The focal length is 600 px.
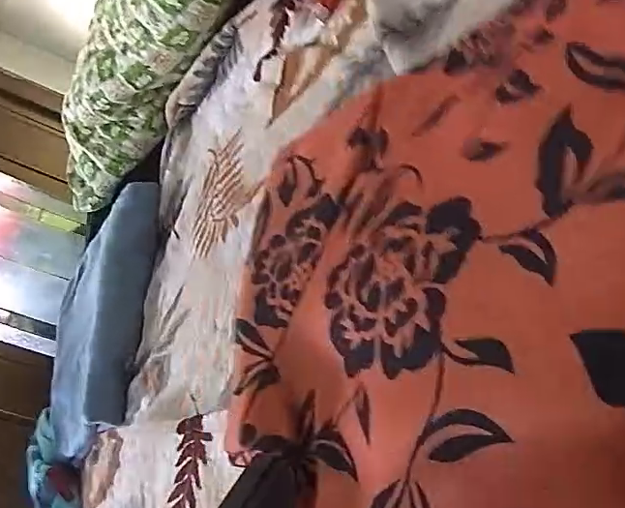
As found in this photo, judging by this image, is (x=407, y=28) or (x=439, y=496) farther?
(x=407, y=28)

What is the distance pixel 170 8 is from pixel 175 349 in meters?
0.38

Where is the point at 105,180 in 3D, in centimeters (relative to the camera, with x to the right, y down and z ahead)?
(-30.4, -10.7, 82.5)

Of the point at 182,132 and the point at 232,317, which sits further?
the point at 182,132

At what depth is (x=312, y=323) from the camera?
24.9 cm

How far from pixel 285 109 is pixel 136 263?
0.30m

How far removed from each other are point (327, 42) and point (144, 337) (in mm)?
384

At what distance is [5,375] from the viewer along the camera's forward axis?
1157 millimetres

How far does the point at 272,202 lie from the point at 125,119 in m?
0.56

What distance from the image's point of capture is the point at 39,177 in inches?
51.89

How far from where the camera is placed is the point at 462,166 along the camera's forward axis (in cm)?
20.8

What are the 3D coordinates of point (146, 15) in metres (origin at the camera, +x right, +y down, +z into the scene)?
(-0.214, -0.282, 0.662)

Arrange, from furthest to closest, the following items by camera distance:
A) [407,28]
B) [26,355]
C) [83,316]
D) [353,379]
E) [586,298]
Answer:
[26,355] > [83,316] > [407,28] > [353,379] > [586,298]

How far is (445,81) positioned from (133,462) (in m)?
0.48

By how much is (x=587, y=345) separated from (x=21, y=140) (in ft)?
4.74

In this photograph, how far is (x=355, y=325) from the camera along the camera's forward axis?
0.738ft

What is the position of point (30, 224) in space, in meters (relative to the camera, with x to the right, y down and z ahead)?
(-0.673, -0.078, 1.289)

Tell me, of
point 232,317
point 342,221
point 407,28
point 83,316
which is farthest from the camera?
point 83,316

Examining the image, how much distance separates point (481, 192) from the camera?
194 millimetres

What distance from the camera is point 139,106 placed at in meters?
0.78

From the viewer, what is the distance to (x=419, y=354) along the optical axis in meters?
0.19

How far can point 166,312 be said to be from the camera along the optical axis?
0.63 metres

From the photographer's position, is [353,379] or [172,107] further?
[172,107]
